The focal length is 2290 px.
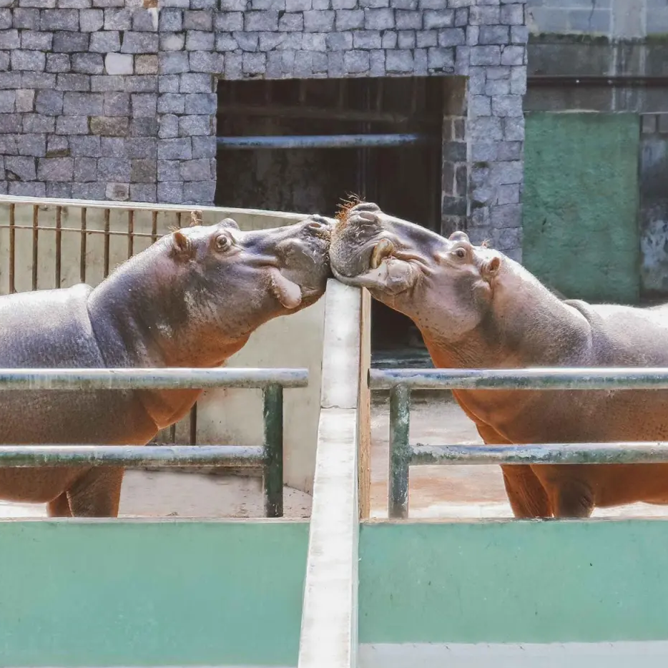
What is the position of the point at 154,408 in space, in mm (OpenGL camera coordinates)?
(-647, -266, -8222)

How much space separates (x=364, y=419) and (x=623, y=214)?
18.4m

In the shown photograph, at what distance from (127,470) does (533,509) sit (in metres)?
4.32

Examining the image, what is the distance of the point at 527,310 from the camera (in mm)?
8060

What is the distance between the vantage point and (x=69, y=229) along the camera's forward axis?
42.7 ft

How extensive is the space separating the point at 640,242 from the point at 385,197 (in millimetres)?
3293

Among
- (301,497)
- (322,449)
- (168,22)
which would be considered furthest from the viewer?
(168,22)

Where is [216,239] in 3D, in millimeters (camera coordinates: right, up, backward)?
(-429, 343, -8343)

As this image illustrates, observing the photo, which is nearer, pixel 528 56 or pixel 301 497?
pixel 301 497

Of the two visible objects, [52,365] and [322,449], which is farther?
[52,365]

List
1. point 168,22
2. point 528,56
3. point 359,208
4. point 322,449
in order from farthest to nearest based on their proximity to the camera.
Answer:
point 528,56
point 168,22
point 359,208
point 322,449

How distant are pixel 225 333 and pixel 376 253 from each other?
1.02 metres

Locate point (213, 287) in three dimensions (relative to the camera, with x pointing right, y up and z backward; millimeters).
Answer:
(-440, 168, -8342)

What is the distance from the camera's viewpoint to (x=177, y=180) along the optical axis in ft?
66.8

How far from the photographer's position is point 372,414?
15058mm

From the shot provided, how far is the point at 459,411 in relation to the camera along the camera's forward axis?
49.8 ft

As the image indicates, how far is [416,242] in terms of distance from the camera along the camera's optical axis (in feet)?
26.0

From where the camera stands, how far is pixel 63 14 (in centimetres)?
2002

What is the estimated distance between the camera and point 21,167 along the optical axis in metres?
20.3

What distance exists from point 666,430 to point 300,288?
1385mm

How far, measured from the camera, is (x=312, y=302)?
8251 mm

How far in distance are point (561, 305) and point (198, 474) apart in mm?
4593

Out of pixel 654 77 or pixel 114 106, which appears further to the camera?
pixel 654 77
